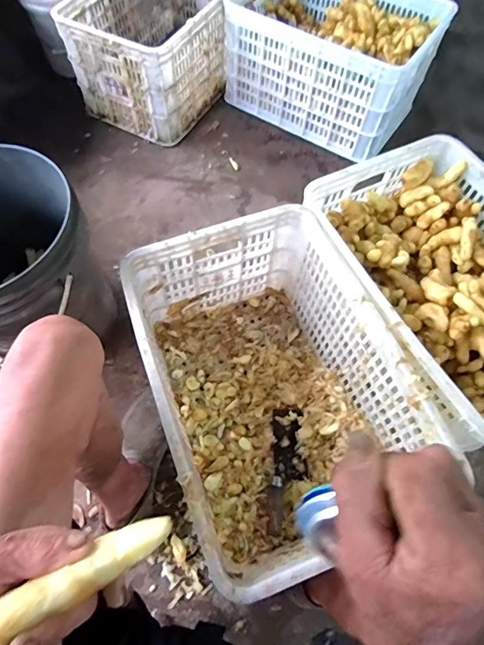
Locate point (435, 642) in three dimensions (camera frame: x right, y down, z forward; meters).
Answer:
(0.087, 0.144, 0.195)

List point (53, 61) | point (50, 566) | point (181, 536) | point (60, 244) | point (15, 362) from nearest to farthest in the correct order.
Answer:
point (50, 566), point (15, 362), point (60, 244), point (181, 536), point (53, 61)

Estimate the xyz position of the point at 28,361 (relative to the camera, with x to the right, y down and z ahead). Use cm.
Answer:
(-21.1, 3.8, 39.1)

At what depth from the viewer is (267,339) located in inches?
36.02

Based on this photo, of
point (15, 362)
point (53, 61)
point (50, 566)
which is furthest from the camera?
point (53, 61)

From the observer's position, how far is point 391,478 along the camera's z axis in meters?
0.206

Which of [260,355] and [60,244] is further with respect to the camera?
[260,355]

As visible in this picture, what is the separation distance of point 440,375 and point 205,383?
0.445m

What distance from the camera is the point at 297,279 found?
2.852ft

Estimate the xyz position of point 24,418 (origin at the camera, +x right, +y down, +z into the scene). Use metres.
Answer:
(-0.208, 0.091, 0.380)

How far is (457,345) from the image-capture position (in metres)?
0.745

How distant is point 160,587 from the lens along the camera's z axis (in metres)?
0.717

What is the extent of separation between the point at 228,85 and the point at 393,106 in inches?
20.55

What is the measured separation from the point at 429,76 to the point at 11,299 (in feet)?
4.790

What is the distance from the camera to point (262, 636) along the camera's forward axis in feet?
2.282

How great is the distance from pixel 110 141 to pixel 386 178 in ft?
2.658

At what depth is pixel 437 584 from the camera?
0.612ft

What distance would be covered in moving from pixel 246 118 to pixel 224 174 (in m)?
0.252

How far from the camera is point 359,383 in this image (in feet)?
2.451

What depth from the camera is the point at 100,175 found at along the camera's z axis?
1.131 metres

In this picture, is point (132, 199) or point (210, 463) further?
point (132, 199)

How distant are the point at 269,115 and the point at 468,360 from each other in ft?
3.034

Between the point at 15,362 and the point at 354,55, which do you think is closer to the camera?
the point at 15,362
